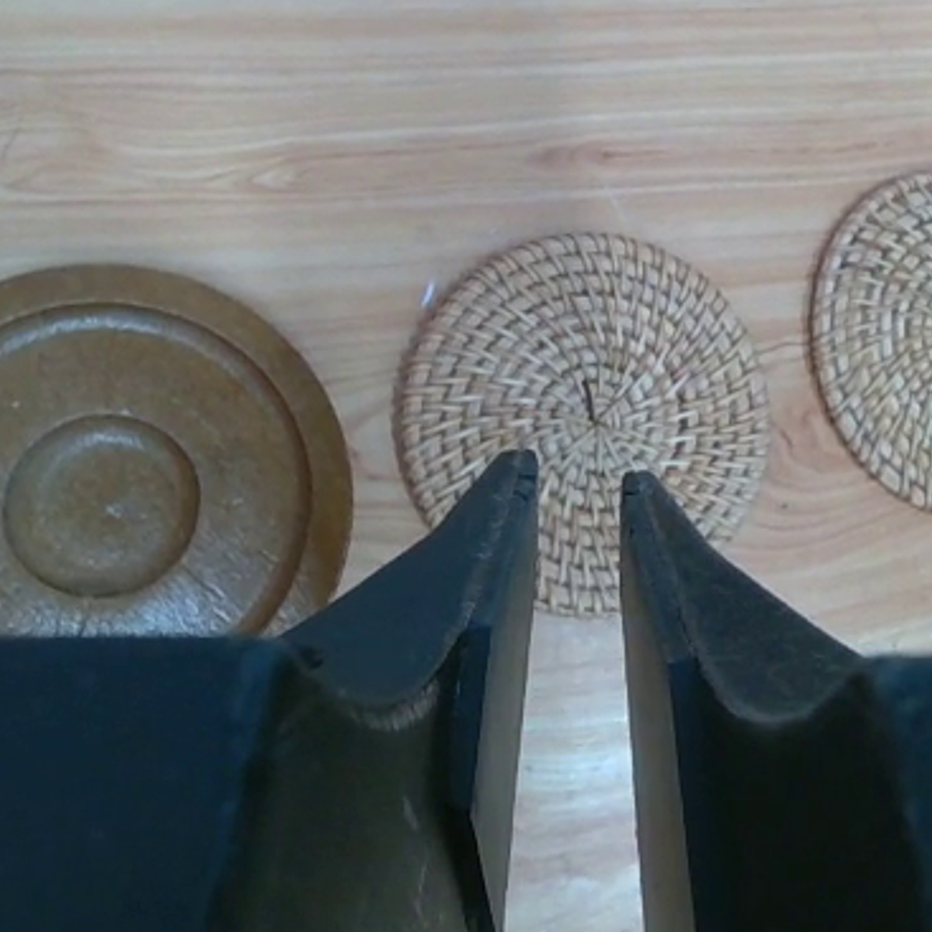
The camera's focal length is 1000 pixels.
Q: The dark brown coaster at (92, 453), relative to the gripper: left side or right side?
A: left
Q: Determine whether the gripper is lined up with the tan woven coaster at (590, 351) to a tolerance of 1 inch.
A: no
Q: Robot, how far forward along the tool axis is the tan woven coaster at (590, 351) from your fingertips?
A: 0.088 meters
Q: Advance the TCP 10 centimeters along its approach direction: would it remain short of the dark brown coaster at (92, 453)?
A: no
